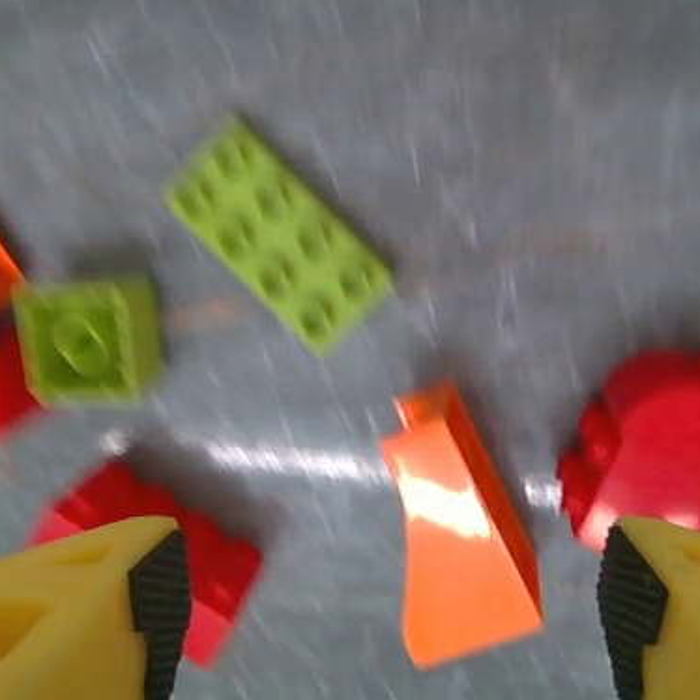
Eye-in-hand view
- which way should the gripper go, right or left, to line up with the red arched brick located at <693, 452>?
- right
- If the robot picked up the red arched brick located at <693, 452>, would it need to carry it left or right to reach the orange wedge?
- left
